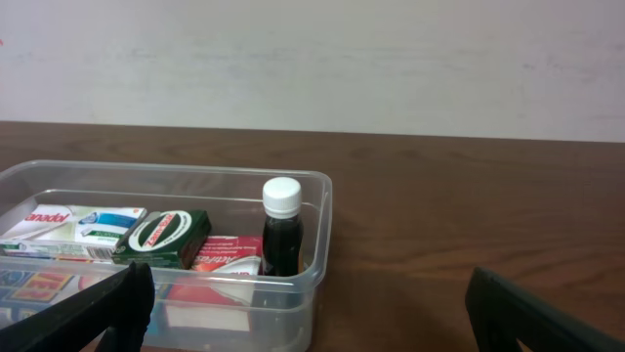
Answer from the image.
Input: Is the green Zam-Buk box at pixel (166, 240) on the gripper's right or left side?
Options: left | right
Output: left
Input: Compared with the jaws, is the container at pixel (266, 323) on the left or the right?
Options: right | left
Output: left
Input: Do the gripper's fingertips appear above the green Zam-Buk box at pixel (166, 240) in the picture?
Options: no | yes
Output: no
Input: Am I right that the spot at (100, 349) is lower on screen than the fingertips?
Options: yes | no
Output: yes
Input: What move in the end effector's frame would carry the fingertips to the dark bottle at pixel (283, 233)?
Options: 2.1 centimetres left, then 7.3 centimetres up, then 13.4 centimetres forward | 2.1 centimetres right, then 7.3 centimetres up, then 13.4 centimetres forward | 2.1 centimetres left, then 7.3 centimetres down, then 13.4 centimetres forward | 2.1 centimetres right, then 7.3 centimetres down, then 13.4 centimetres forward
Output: 2.1 centimetres left, then 7.3 centimetres down, then 13.4 centimetres forward
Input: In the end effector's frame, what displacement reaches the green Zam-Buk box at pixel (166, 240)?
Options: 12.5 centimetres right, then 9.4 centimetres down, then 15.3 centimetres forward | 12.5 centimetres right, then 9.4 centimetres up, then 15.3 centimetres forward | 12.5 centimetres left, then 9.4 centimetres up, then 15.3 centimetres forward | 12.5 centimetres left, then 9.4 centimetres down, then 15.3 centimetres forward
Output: 12.5 centimetres left, then 9.4 centimetres down, then 15.3 centimetres forward
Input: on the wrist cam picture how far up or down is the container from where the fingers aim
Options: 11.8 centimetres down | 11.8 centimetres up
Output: 11.8 centimetres down
